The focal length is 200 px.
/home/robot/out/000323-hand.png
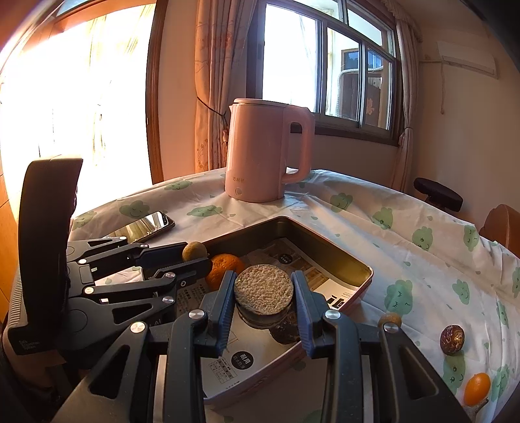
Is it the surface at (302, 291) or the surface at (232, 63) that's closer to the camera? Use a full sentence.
Of the surface at (302, 291) and the surface at (232, 63), the shallower in depth is the surface at (302, 291).
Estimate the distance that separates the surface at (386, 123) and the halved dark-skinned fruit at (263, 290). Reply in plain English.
Straight-line distance, the surface at (386, 123) to the halved dark-skinned fruit at (263, 290): 238.9cm.
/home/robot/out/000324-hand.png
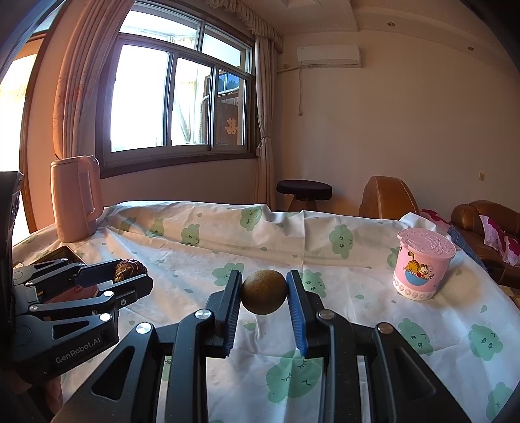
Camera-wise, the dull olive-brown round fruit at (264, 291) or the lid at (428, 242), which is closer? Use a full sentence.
When the dull olive-brown round fruit at (264, 291) and the lid at (428, 242) are compared by distance to the camera, the closer is the dull olive-brown round fruit.
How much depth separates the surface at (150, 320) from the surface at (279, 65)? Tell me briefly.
Depth-wise, the surface at (279, 65) exceeds the surface at (150, 320) by 186.8cm.
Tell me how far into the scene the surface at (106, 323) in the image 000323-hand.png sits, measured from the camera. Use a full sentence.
The distance between the camera and the surface at (106, 323) in the image 000323-hand.png comes out to 7.0cm.
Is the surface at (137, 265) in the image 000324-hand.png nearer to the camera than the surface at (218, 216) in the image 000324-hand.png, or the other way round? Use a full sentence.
Measured from the camera, the closer of the surface at (218, 216) in the image 000324-hand.png and the surface at (137, 265) in the image 000324-hand.png is the surface at (137, 265) in the image 000324-hand.png.
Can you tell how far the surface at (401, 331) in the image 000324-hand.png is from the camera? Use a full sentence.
The camera is separated from the surface at (401, 331) in the image 000324-hand.png by 17.1cm.
